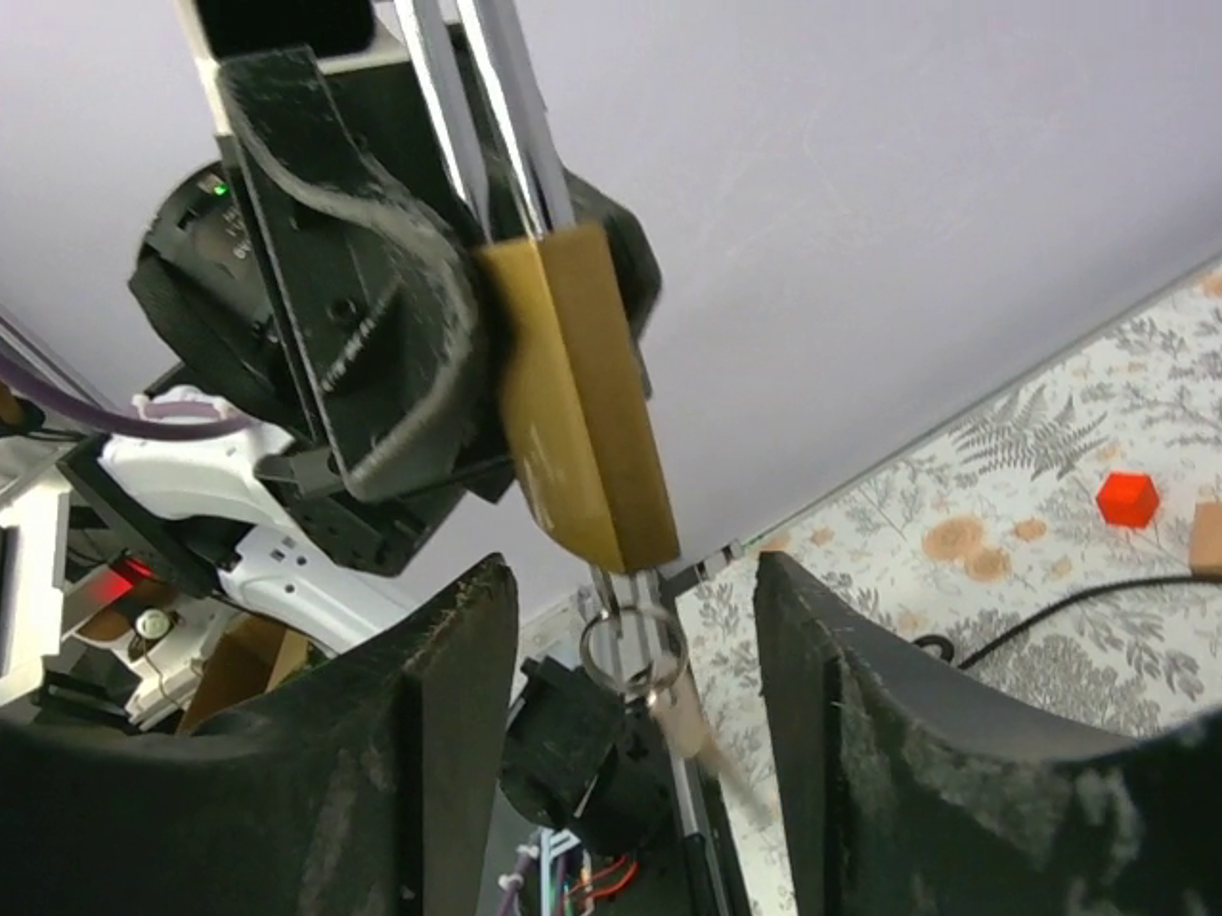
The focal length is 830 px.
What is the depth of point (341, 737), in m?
0.070
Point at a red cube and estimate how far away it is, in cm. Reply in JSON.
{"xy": [1129, 498], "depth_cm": 51.4}
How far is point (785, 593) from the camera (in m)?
0.120
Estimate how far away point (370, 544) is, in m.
0.310
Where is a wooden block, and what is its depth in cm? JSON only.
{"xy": [1219, 517], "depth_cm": 48.2}
